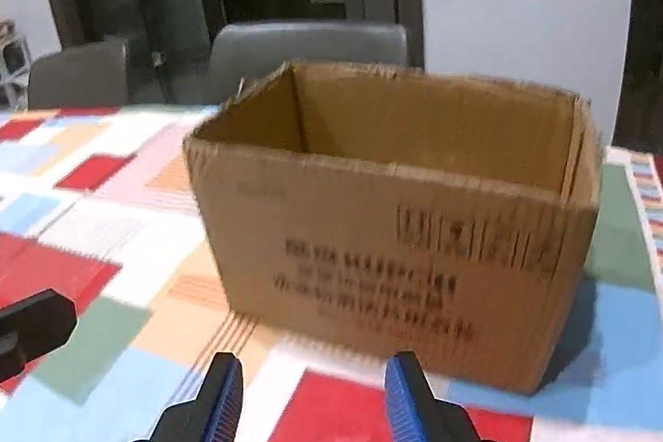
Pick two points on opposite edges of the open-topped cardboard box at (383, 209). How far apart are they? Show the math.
Physical span ≈ 20.5 cm
Edge pixels: (350, 349), (416, 70)
Apparent span = √((416 − 350)² + (349 − 70)²) = 287 px
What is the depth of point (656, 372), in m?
0.260
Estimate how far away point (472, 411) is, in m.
0.272
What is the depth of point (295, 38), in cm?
70.4
